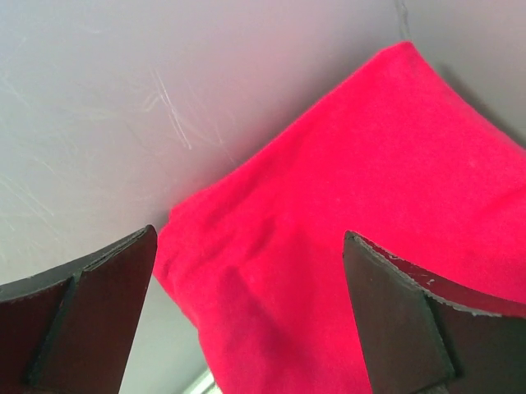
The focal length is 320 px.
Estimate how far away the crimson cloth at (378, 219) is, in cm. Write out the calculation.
Physical size ≈ 22.5 cm
Edge pixels: (195, 326), (512, 142)
Size in the image = sqrt((512 - 195)^2 + (326 - 142)^2) = 367 px
Distance from the camera = focal length * physical size / size in the image = 320 * 22.5 / 367 = 19.6 cm
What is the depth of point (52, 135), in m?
0.150
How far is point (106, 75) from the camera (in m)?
0.147
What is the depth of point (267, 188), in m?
0.215
